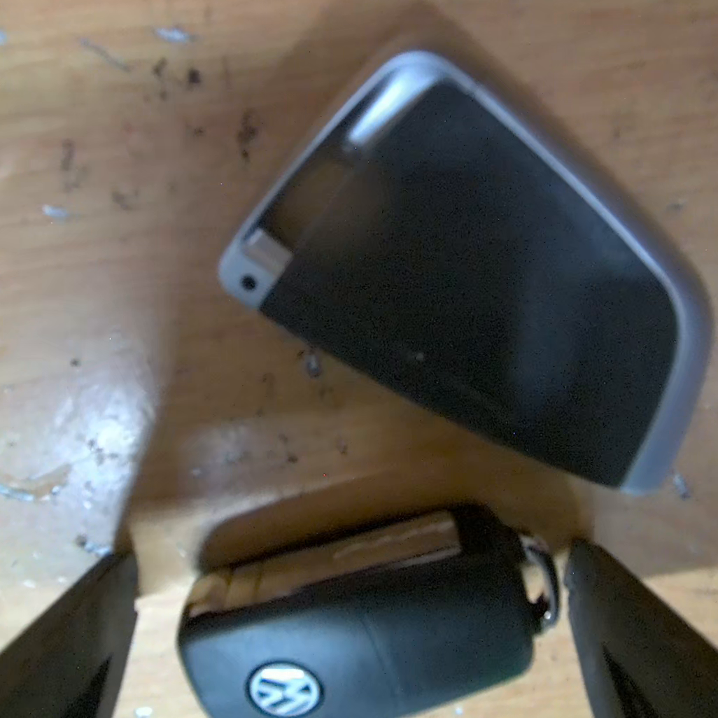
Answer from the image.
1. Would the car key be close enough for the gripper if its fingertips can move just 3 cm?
yes
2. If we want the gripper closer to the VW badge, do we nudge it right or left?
left
